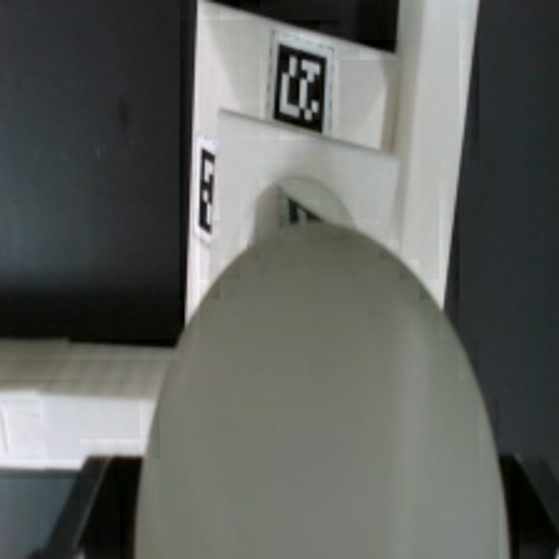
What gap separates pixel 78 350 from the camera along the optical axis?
18.3 cm

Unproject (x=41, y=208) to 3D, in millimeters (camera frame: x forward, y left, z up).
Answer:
(181, 111, 17)

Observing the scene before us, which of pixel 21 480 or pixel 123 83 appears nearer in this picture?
pixel 123 83

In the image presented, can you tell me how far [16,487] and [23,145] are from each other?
0.343 ft

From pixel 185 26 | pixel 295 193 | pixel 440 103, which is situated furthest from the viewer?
pixel 185 26

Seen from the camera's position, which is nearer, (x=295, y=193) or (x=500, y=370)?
(x=295, y=193)

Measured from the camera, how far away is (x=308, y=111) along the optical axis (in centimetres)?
15.7

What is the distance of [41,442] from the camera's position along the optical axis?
168mm

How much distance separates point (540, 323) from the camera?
0.204 meters

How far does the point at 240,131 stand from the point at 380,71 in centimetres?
7.4

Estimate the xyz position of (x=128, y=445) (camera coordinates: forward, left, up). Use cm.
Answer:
(17.1, 6.7, -4.1)

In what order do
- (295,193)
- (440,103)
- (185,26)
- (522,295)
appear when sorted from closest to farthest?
(295,193), (440,103), (185,26), (522,295)

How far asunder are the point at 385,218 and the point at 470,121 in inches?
3.40

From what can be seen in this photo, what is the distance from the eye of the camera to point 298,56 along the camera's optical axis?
0.160 meters

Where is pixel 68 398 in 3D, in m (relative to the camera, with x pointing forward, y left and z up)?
(0.166, 0.090, -0.029)

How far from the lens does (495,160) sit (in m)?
0.187

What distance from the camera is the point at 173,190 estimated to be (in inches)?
7.17

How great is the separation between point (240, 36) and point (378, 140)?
61 millimetres

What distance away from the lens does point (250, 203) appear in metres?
0.120

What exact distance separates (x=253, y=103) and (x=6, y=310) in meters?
0.135

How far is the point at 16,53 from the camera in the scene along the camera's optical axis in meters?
0.168

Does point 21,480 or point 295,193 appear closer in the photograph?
point 295,193

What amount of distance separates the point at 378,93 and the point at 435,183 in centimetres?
3.1
